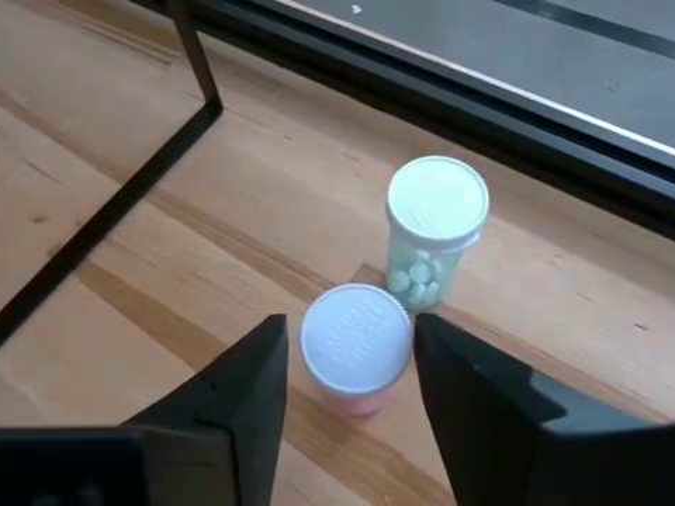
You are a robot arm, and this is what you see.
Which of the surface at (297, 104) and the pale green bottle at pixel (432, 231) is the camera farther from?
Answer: I'd go with the surface at (297, 104).
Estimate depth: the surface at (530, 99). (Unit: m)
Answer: 0.187 meters or so.
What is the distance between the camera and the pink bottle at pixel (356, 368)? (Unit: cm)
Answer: The pink bottle at pixel (356, 368) sits about 10.6 centimeters away.
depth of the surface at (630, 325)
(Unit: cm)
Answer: Somewhere near 16.4 centimeters.
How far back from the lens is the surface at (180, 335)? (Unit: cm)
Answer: It's about 16.8 centimeters away.
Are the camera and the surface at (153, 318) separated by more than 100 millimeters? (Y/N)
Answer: Y
